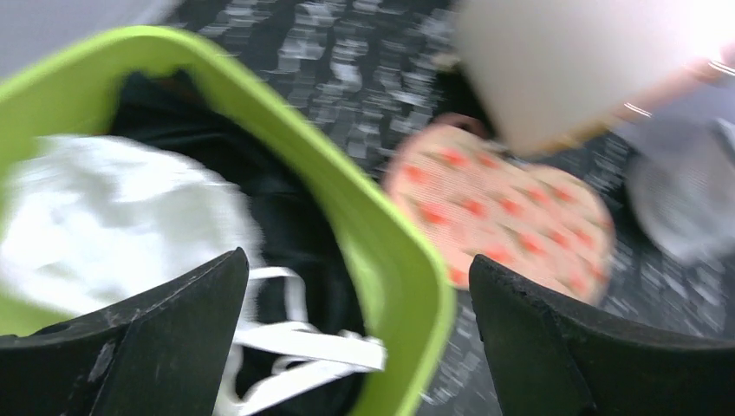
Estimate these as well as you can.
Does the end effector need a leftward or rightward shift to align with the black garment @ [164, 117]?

left

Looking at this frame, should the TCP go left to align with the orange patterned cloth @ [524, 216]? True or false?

false

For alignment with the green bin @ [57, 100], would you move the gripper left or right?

left

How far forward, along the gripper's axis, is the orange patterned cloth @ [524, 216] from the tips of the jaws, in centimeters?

approx. 17.9 cm

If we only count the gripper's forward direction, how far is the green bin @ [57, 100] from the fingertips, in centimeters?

approx. 14.5 cm

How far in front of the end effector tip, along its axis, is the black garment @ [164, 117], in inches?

approx. 5.8 in

